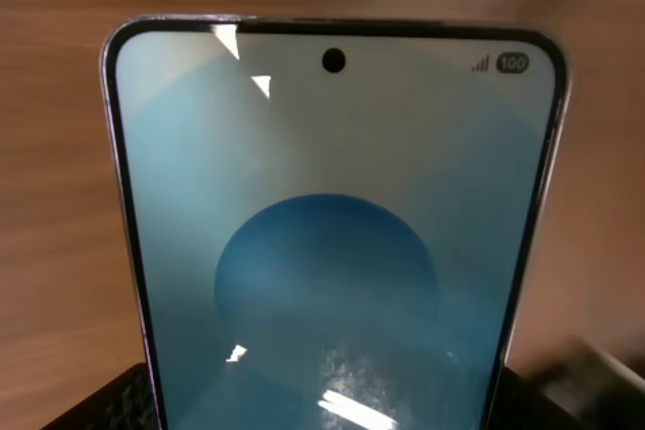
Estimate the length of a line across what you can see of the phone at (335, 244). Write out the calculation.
Actual size ~ 6.8 cm
Endpoints: (129, 244), (528, 244)
Apparent size = 528 - 129 = 399 px
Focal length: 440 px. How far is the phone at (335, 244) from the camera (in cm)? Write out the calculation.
Depth = focal length * actual size / apparent size = 440 * 6.8 / 399 = 7.5 cm
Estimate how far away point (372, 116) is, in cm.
6.8
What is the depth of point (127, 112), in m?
0.068
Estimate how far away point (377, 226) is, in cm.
7.4
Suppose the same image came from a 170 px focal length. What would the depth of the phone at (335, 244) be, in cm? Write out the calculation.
Depth = focal length * actual size / apparent size = 170 * 6.8 / 399 = 2.9 cm
